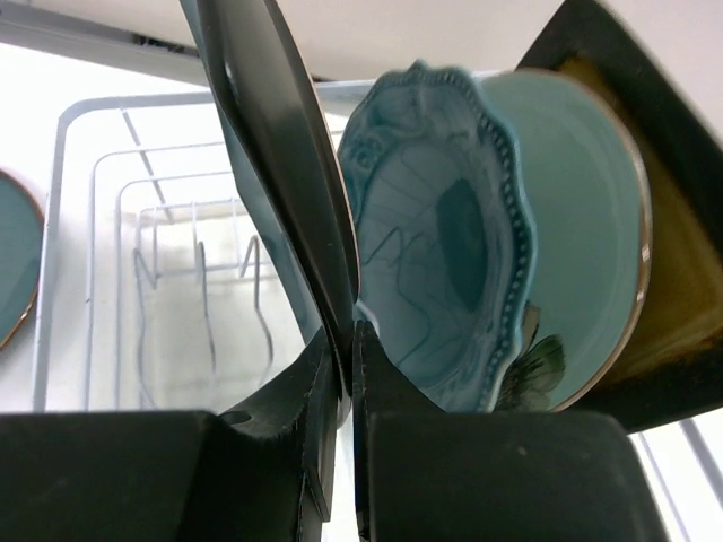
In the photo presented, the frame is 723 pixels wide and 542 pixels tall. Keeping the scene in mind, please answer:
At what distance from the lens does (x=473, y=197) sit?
199 millimetres

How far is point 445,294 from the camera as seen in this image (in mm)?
225

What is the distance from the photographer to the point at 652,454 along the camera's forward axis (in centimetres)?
32.3

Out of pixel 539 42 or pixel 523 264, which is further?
pixel 539 42

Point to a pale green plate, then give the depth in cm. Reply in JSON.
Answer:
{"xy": [576, 226], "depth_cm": 20.2}

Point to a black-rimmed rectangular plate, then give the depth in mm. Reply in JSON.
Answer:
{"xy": [667, 158], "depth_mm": 178}

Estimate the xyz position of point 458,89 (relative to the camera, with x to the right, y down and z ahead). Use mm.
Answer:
(41, -80, 192)

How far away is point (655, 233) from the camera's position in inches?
7.22

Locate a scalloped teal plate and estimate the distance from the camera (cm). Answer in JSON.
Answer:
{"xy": [435, 237], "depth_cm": 23.2}

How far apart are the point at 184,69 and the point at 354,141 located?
0.892 ft

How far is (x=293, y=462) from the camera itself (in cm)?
4.7

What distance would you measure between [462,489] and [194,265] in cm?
35.1

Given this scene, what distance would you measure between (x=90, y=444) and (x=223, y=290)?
0.325m

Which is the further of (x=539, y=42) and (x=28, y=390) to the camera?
(x=28, y=390)

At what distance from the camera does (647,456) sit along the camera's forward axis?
1.060 feet

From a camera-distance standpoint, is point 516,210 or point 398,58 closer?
point 516,210

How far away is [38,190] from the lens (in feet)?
1.190

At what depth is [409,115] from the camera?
23.3 cm

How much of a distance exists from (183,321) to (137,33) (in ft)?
1.043

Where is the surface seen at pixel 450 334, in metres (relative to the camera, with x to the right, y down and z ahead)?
(0.043, 0.030, 0.222)
